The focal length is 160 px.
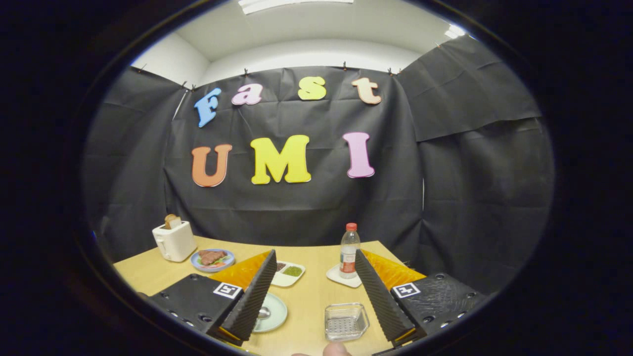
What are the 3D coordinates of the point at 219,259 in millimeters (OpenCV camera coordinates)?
(-420, 372, 477)

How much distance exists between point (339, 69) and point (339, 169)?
941 millimetres

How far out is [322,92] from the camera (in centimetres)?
93.7

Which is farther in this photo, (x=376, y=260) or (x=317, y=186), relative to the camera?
(x=317, y=186)

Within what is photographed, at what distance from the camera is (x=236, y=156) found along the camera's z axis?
867 millimetres

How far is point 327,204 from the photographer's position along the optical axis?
0.898 m

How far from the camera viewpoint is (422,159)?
0.896 m

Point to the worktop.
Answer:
(311, 296)

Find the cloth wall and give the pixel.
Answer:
(306, 198)

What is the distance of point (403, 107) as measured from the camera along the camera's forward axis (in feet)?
3.055

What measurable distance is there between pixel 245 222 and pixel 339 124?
0.901 m

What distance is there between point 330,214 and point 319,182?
220 mm

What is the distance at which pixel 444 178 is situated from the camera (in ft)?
2.352

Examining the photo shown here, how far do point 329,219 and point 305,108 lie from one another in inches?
31.49

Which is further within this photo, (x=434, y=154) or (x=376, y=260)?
(x=434, y=154)

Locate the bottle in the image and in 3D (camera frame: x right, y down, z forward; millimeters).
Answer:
[349, 249], at (85, 229, 420)

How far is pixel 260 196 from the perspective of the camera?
0.869m

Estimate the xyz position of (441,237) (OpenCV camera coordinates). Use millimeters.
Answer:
(698, 370, 666)

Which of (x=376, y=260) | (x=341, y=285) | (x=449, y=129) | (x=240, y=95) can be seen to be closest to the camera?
(x=376, y=260)

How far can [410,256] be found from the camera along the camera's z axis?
0.826m
